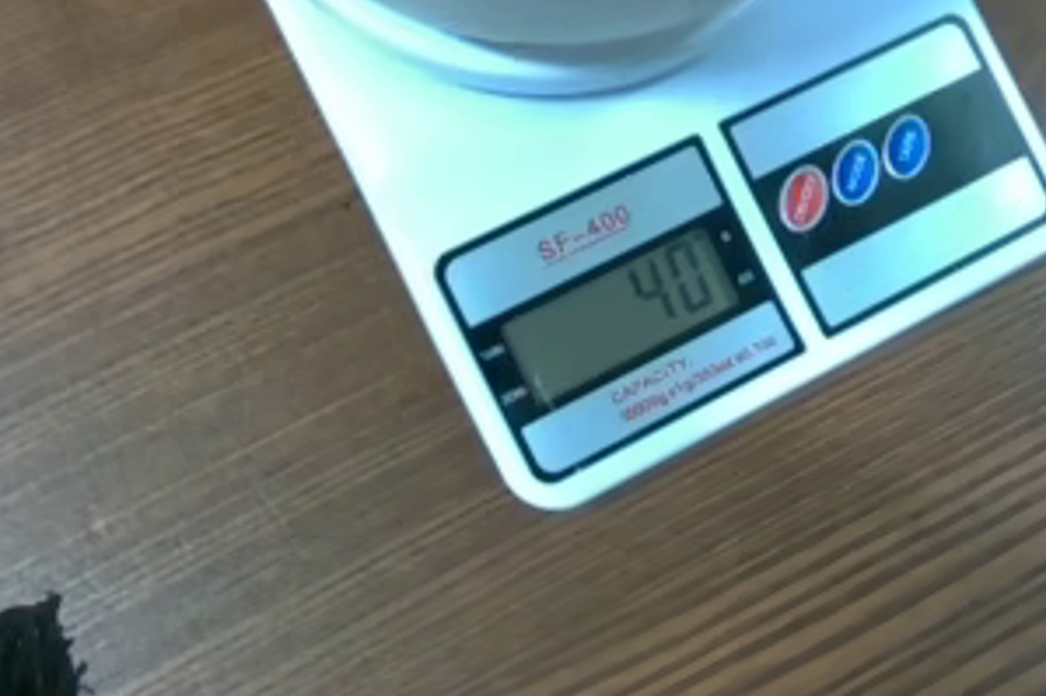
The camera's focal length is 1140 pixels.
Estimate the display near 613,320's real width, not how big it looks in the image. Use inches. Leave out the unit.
0.7
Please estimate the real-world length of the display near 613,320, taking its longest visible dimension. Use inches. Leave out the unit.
2.0
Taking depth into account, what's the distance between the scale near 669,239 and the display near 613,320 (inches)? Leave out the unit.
0.9
